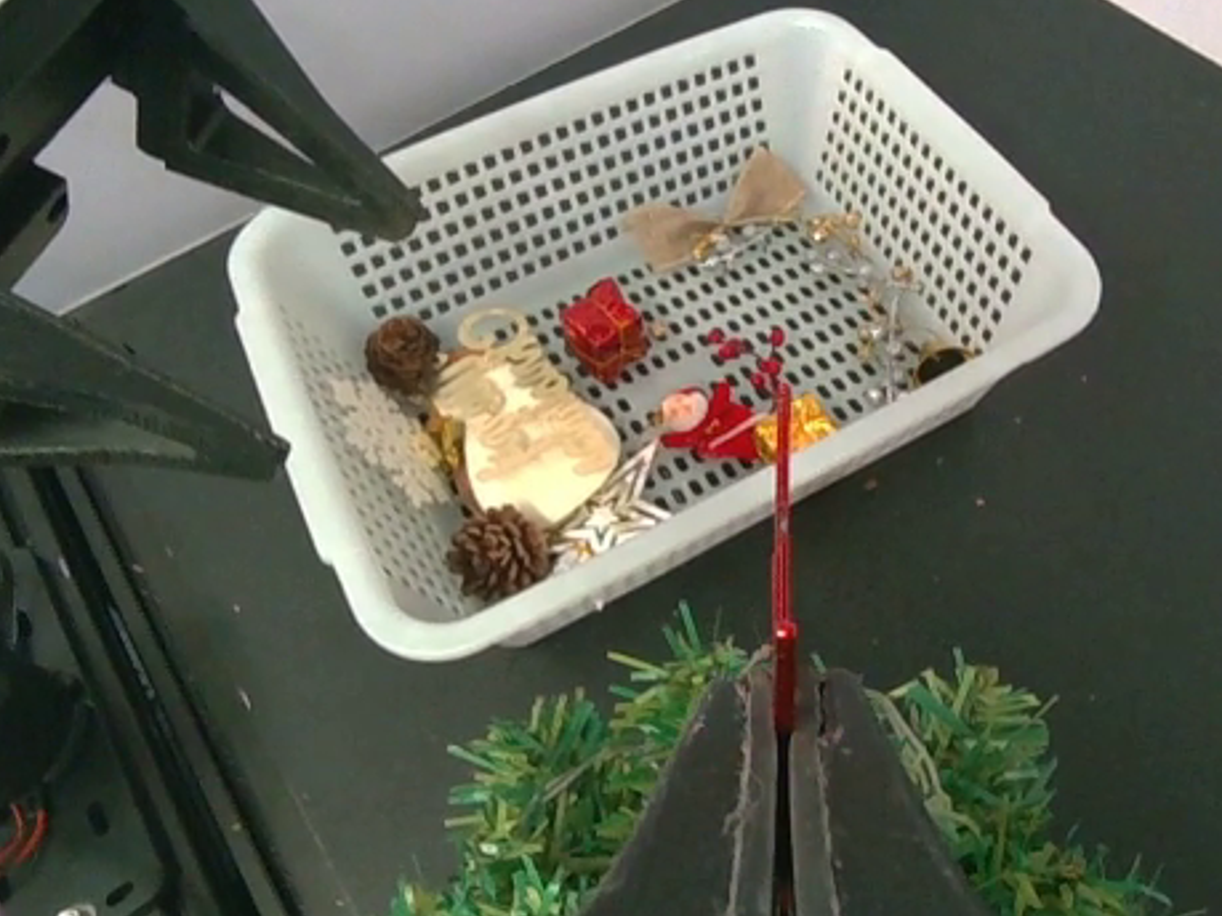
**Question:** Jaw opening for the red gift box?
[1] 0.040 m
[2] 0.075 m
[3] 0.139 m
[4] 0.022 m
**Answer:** 1

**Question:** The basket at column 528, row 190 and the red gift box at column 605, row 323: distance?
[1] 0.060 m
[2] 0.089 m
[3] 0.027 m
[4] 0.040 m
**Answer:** 2

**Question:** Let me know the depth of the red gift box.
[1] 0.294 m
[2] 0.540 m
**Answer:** 2

